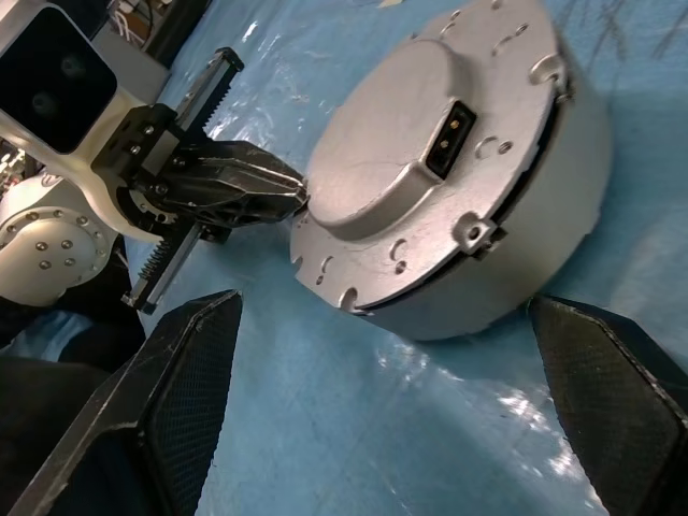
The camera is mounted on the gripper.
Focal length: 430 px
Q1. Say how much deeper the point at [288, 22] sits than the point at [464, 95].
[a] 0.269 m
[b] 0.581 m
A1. [a] 0.269 m

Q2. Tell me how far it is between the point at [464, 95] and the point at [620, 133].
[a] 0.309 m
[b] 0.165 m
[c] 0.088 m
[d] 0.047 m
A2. [d] 0.047 m

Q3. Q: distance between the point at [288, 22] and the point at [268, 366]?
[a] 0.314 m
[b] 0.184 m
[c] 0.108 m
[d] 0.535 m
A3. [a] 0.314 m

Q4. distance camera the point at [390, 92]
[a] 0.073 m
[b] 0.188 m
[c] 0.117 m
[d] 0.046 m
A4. [c] 0.117 m

